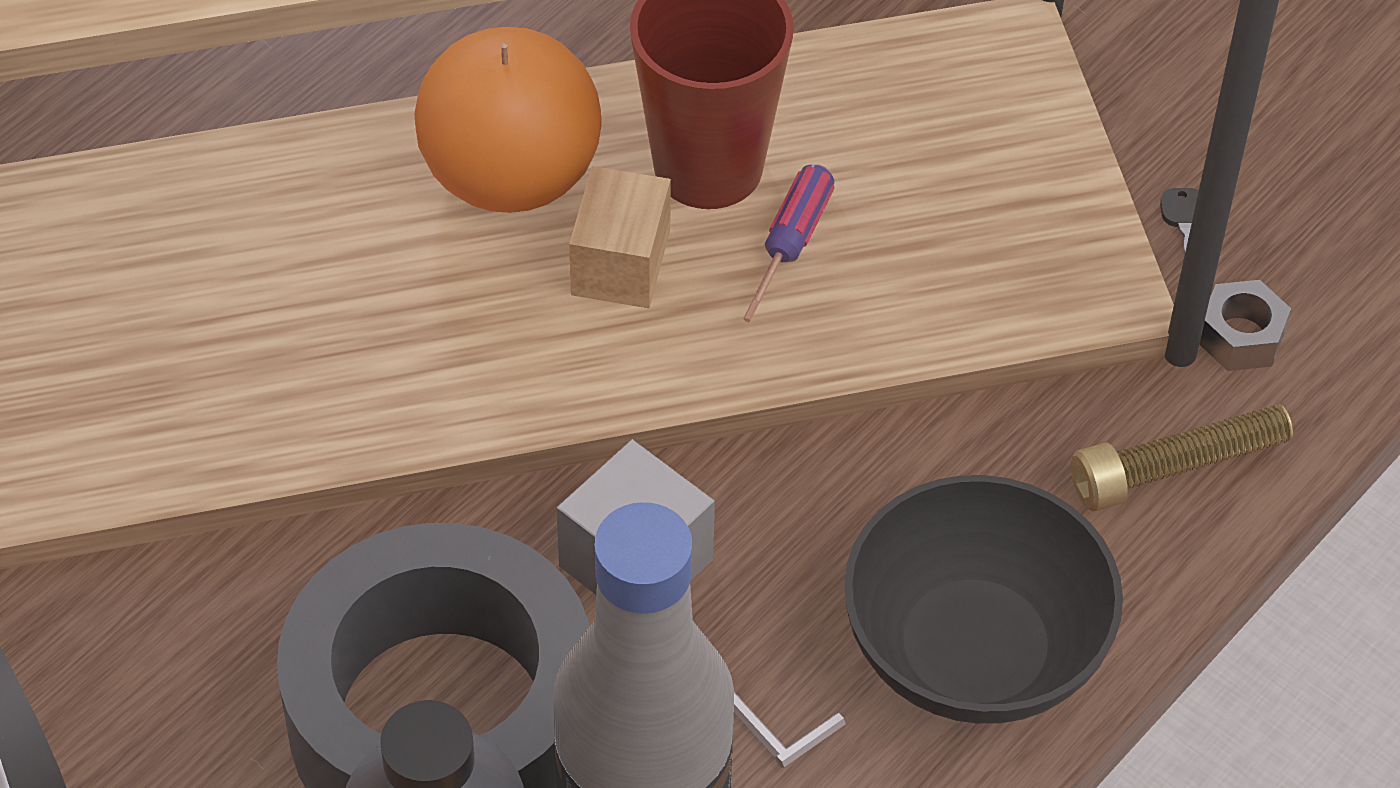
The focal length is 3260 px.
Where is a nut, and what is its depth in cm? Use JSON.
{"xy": [1253, 309], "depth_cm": 133.8}
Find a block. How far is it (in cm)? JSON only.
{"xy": [620, 237], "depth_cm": 130.4}
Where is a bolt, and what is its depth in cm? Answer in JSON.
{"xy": [1173, 455], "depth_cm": 128.3}
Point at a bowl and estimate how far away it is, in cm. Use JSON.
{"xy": [982, 598], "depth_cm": 125.9}
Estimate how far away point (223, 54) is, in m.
1.421
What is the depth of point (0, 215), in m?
1.349
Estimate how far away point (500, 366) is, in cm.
130.8
